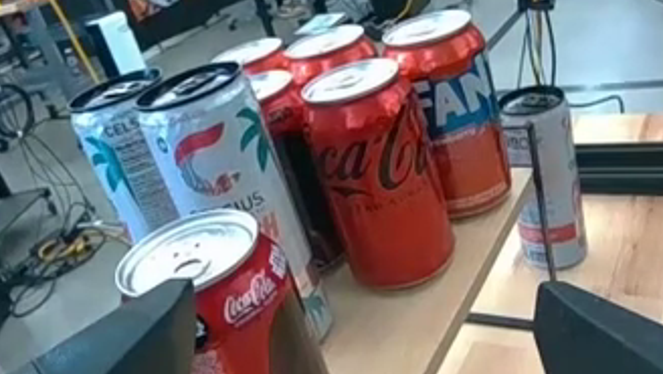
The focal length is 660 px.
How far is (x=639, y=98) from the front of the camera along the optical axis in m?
2.668

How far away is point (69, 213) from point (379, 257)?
3185mm

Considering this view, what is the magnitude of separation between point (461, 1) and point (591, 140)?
391.6 cm

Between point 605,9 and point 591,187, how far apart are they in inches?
133.18

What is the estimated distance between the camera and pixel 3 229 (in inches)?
119.12

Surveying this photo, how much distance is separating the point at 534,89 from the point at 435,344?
11.82 inches

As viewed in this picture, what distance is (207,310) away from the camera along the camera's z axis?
8.41 inches

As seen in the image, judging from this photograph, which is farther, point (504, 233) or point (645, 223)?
point (645, 223)

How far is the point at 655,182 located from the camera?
644 mm

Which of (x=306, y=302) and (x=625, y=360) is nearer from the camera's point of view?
(x=625, y=360)

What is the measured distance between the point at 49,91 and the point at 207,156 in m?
4.393

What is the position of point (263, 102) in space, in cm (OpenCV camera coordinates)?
(-3.9, -4.9, 37.6)

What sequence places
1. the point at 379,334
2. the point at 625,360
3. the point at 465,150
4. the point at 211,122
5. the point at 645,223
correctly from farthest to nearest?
the point at 645,223 → the point at 465,150 → the point at 379,334 → the point at 211,122 → the point at 625,360

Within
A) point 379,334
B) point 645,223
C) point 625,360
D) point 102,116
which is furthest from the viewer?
point 645,223

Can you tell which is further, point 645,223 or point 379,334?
point 645,223

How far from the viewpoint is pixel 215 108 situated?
0.296 metres

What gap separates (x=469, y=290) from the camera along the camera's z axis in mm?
372

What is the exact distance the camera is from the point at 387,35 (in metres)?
0.410

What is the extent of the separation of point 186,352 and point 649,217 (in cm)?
60.9

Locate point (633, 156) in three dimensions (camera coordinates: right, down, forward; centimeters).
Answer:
(31.5, -3.1, 69.4)

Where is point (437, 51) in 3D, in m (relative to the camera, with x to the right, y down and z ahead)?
(0.061, -0.078, 0.383)

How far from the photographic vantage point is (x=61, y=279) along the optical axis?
106.45 inches

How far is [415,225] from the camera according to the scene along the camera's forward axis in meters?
0.364
